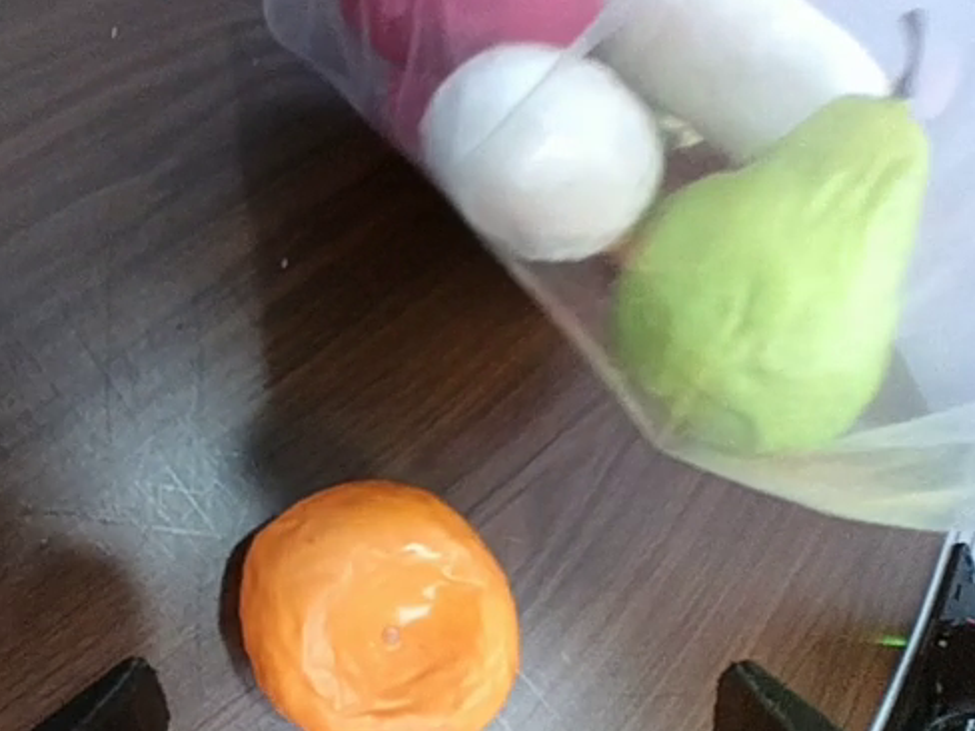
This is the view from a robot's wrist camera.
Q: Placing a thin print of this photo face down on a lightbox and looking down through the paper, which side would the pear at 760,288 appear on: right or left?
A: Left.
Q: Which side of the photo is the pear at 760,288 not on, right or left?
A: Left.
